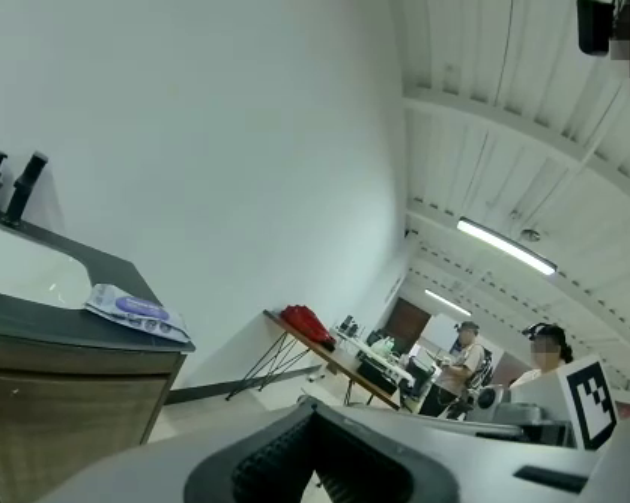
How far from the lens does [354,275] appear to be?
2596mm

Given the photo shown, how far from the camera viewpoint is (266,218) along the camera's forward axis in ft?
3.828

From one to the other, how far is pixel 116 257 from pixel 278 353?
4.928 feet

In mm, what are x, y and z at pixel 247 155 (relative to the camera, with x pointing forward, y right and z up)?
(925, -278, 411)

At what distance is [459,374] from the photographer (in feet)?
6.717

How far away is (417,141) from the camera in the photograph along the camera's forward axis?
2.384 meters

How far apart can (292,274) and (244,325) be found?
47.6 centimetres

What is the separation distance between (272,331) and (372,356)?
148.0 centimetres

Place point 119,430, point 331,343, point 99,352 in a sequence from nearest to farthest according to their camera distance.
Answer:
point 99,352 < point 119,430 < point 331,343

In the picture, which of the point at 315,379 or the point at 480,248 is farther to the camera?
the point at 480,248

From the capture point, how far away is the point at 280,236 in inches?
51.51

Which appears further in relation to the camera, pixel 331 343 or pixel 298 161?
pixel 331 343

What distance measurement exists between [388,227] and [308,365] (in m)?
2.098

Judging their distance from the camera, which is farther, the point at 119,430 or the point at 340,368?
the point at 340,368

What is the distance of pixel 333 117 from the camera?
4.174ft

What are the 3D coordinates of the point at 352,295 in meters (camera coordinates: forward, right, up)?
(2.821, 0.481, -0.546)

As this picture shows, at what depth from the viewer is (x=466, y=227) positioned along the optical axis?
231.9 centimetres

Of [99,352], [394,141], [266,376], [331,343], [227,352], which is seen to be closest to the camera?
[99,352]

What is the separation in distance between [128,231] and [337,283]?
1893 mm

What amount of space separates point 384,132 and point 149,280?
1990 mm

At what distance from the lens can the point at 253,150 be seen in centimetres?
94.1

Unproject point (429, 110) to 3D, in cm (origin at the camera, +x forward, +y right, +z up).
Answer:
(171.4, 94.2, 121.4)

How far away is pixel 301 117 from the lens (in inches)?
42.73
